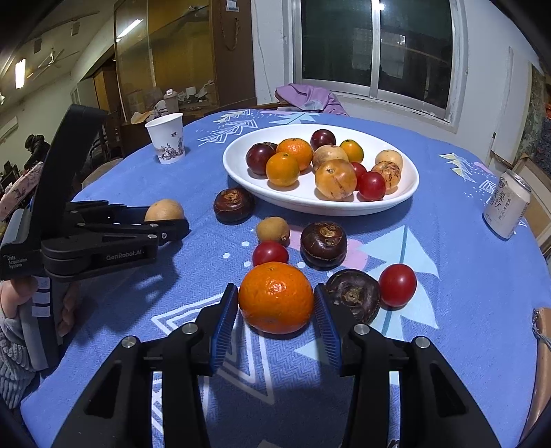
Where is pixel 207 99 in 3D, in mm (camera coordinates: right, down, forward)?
(-458, -890, 1131)

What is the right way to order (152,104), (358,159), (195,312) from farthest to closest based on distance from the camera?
(152,104) > (358,159) > (195,312)

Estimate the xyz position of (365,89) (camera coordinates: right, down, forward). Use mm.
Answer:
(584, -957, 1061)

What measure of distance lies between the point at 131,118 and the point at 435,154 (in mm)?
1957

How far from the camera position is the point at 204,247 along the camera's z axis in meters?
0.189

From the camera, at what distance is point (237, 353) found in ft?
0.397

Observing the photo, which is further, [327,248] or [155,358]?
[327,248]

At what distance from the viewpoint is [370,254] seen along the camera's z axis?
0.577ft

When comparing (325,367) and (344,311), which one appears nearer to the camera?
(344,311)

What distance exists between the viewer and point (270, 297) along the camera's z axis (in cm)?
10.7

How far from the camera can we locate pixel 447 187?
10.23 inches

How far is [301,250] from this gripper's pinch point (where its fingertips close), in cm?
5.1

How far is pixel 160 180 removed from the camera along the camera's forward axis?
29.0 centimetres

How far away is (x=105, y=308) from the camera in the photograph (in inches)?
5.34

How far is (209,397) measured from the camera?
9.8 centimetres

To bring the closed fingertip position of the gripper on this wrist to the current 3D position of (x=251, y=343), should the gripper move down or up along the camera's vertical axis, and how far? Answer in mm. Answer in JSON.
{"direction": "down", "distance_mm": 35}

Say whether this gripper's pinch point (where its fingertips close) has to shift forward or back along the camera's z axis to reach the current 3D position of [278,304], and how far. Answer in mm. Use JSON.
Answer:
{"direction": "back", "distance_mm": 23}

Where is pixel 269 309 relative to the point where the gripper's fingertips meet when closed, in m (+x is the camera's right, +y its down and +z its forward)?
(-0.005, 0.003, -0.022)

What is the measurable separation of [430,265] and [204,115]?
115.7 cm

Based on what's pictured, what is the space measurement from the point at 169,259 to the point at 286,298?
12.7 cm

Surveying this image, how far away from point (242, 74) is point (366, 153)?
1.244 m

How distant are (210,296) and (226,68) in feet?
4.313

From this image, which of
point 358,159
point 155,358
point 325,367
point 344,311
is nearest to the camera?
point 155,358

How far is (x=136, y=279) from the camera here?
0.529ft

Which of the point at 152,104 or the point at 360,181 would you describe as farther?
the point at 152,104

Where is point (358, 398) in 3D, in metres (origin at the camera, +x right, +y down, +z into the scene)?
(0.023, 0.046, 0.043)

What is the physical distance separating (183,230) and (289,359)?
0.144 m
